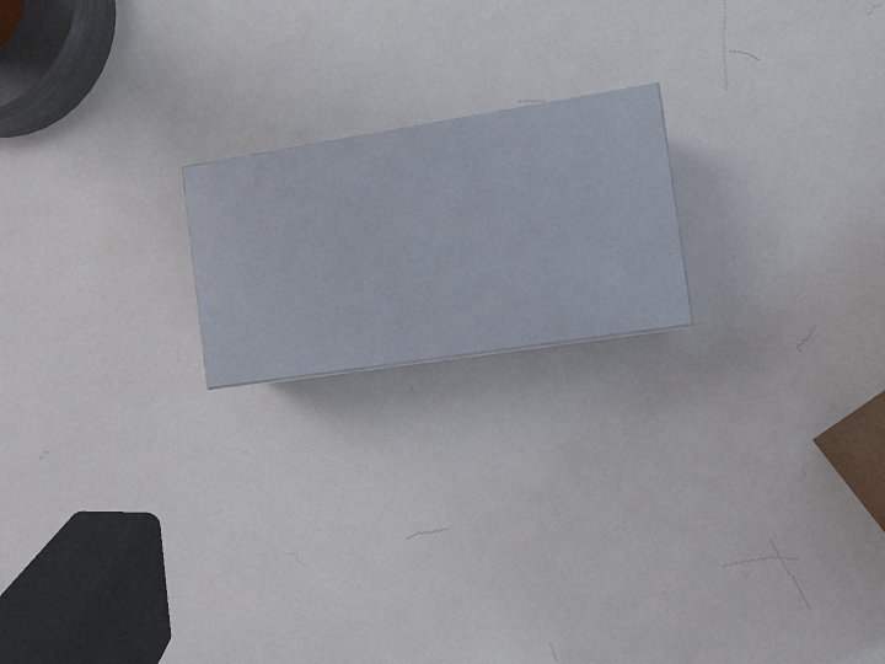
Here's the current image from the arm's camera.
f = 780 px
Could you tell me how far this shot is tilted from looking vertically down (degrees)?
9

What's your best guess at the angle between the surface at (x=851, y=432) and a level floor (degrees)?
90

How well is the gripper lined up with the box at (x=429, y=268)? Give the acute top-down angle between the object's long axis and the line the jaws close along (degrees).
8

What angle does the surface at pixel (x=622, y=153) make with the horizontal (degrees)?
0

